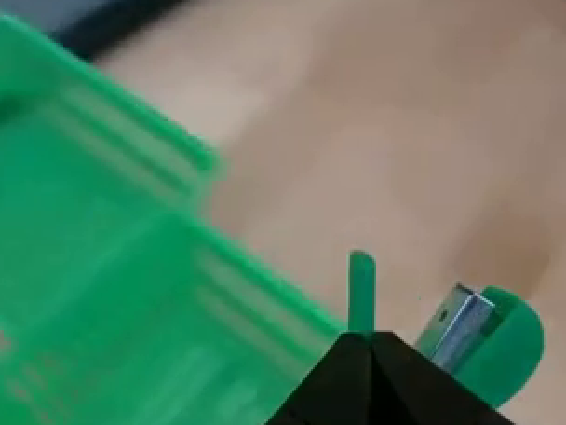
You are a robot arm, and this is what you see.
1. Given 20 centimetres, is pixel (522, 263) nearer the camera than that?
no
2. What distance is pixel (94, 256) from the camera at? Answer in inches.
11.8 inches
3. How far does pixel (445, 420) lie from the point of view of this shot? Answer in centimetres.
6.9 centimetres
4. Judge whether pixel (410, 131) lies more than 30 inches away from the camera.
no
